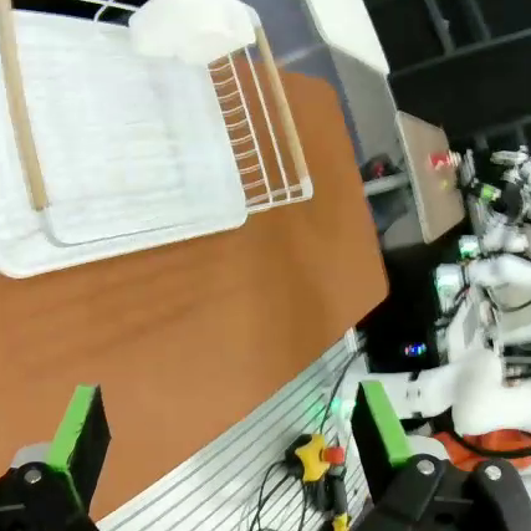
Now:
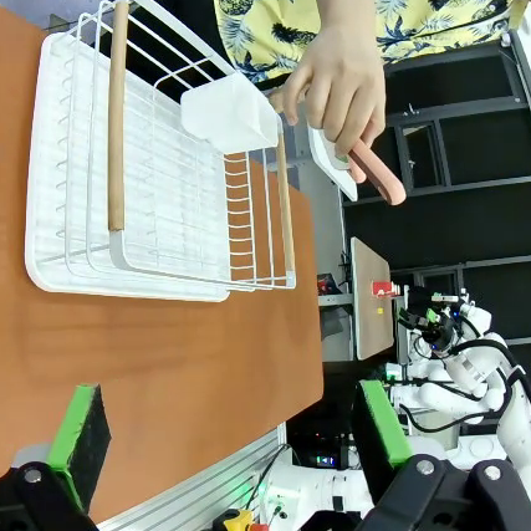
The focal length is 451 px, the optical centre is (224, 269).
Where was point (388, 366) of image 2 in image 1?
[462, 240]
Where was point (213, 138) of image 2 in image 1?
[180, 53]
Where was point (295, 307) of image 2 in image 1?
[336, 206]
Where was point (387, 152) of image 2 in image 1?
[418, 16]
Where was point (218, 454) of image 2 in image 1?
[269, 387]
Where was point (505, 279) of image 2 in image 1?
out of view
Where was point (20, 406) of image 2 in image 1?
[20, 401]
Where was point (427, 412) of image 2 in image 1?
[507, 284]
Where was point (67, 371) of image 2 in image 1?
[65, 351]
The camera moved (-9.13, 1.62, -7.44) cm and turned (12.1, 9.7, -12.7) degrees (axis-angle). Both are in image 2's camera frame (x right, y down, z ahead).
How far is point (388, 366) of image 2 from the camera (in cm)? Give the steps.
Match in image 1: (462, 240)
Lens distortion: too large to triangulate
Depth by eye ≈ 279.8 cm
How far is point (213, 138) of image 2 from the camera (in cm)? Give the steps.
Match in image 1: (180, 53)
Lens distortion: too large to triangulate
Depth by eye ≈ 68.9 cm
